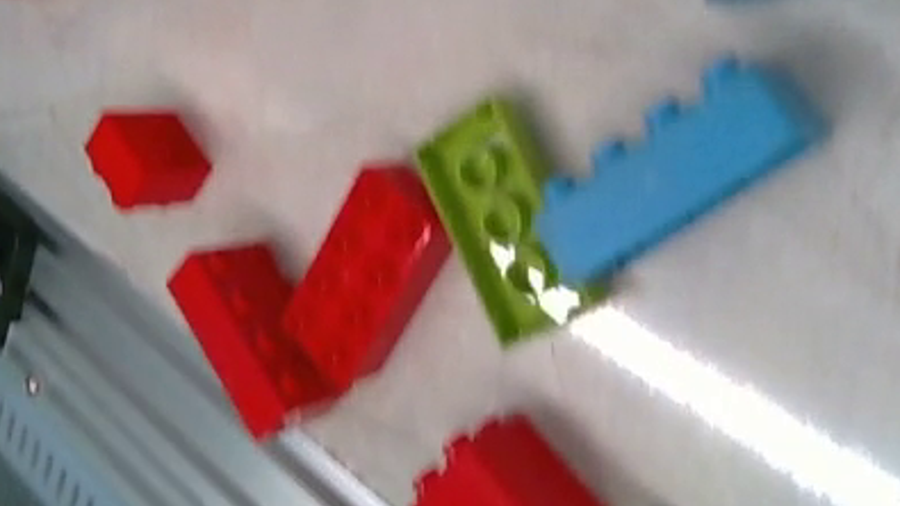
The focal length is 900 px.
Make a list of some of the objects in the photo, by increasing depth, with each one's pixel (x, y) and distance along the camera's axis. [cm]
blue toy brick: [748, 121], 18.6 cm
green toy brick: [484, 174], 25.3 cm
red toy brick: [386, 245], 26.1 cm
red toy brick: [233, 302], 28.7 cm
red toy brick: [144, 158], 31.1 cm

